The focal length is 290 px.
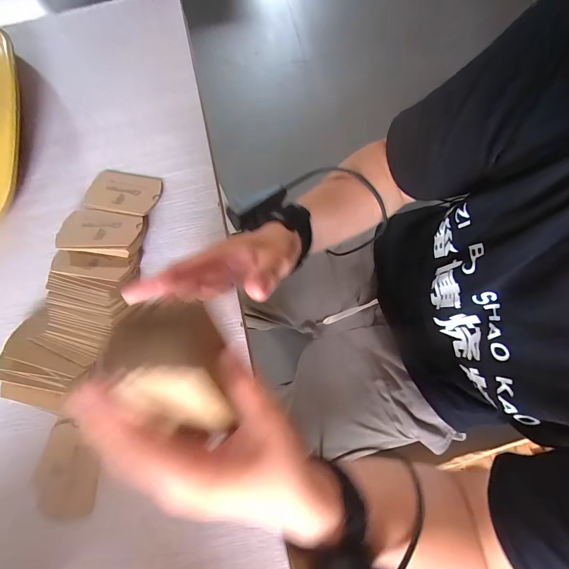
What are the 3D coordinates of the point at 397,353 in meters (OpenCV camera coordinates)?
(0.195, 0.119, 0.493)

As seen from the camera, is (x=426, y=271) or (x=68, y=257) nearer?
(x=68, y=257)

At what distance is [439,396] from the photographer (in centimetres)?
45.5

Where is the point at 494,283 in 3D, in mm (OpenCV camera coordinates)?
(192, -1, 262)

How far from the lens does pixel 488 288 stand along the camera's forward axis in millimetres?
272

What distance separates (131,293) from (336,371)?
15.50 inches

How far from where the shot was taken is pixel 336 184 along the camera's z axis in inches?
13.94

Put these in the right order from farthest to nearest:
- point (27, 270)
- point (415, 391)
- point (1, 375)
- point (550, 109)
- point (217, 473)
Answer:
point (415, 391), point (27, 270), point (1, 375), point (550, 109), point (217, 473)

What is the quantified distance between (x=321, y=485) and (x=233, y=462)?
79 mm

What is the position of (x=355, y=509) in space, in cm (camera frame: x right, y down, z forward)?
(5.3, 16.7, 21.1)

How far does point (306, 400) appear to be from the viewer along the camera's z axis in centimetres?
52.1

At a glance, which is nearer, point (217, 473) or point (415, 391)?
point (217, 473)

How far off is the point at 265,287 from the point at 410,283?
0.358m

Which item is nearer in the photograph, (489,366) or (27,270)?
(489,366)

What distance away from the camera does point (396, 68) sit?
0.790 m

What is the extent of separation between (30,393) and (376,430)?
0.470m

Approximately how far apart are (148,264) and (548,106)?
445mm

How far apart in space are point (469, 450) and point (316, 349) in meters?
0.344

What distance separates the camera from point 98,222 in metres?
0.362

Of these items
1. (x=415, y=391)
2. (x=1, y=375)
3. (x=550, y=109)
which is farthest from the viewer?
(x=415, y=391)

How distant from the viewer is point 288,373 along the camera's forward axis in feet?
2.565

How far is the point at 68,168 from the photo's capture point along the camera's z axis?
1.311 feet

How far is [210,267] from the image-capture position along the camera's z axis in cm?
25.6
